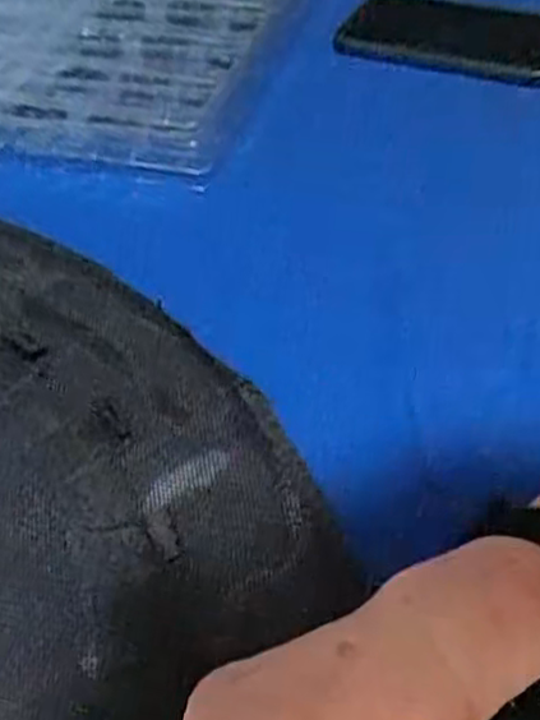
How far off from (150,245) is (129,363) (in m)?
0.23

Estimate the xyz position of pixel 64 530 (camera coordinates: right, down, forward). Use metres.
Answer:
(-0.103, 0.085, 0.433)

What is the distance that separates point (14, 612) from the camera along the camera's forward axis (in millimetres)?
407

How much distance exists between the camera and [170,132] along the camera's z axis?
63.4 centimetres

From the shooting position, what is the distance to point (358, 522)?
2.791 feet

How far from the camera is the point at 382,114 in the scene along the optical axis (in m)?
0.69

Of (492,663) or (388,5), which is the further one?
(388,5)

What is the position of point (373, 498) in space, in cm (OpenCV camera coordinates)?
(9.7, 13.2, 84.0)

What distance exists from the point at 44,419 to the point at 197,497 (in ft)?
0.35

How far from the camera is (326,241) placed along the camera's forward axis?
69.3cm

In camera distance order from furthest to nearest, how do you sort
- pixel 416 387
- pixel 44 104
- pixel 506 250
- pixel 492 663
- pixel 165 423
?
pixel 416 387 → pixel 506 250 → pixel 44 104 → pixel 165 423 → pixel 492 663

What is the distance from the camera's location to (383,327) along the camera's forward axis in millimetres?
763

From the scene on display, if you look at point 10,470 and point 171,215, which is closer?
point 10,470

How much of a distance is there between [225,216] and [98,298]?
0.518 feet

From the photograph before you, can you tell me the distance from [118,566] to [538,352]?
48.7 centimetres

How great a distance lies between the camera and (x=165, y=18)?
738 millimetres

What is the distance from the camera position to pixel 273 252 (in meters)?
0.69

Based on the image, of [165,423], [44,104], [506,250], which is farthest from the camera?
[506,250]

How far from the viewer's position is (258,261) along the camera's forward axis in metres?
0.70

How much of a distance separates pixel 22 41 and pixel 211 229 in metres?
0.21

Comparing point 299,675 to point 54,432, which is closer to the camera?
point 299,675

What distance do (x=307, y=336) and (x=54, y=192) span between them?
23.4cm

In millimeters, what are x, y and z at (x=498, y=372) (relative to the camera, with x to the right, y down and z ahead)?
(194, 14, 795)
